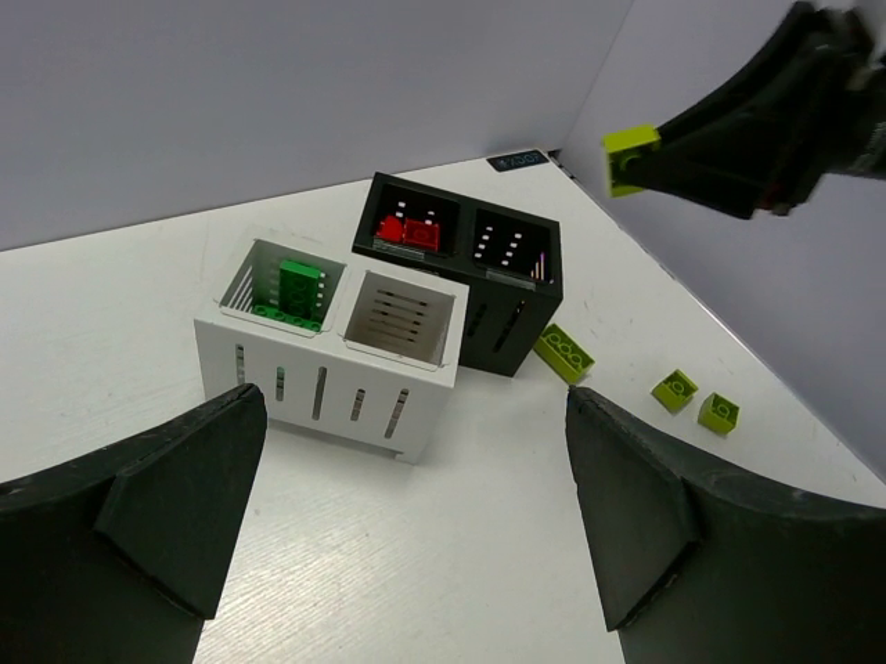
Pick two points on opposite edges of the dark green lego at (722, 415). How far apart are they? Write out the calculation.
Real size ≈ 3.9 cm
Edge pixels: (703, 406), (737, 423)
Size in the image = √((737 - 703)² + (423 - 406)²) = 38 px
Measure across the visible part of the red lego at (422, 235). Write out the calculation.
Real size ≈ 3.3 cm
Edge pixels: (405, 232), (439, 238)
Size in the image = √((439 - 405)² + (238 - 232)²) = 35 px
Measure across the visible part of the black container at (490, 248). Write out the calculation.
Real size ≈ 18.4 cm
Edge pixels: (353, 249), (557, 306)
Size in the image = √((557 - 353)² + (306 - 249)²) = 212 px
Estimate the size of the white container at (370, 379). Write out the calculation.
Real size ≈ 18.3 cm
Edge pixels: (211, 301), (455, 379)
Size in the image = √((455 - 211)² + (379 - 301)²) = 256 px
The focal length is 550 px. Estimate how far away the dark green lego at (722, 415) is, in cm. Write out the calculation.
Depth = focal length · real size / size in the image = 550 · 3.9 / 38 = 56.4 cm
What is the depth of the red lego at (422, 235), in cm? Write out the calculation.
Depth = focal length · real size / size in the image = 550 · 3.3 / 35 = 51.9 cm
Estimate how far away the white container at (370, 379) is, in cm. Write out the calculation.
Depth = focal length · real size / size in the image = 550 · 18.3 / 256 = 39.3 cm
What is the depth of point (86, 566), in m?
0.07
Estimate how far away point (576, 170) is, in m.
0.90
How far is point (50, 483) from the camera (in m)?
0.08
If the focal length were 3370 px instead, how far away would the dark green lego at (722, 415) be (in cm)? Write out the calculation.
Depth = focal length · real size / size in the image = 3370 · 3.9 / 38 = 345.9 cm
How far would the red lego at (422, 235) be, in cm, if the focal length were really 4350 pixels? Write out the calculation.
Depth = focal length · real size / size in the image = 4350 · 3.3 / 35 = 410.1 cm
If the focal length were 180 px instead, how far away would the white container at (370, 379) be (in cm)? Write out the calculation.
Depth = focal length · real size / size in the image = 180 · 18.3 / 256 = 12.9 cm
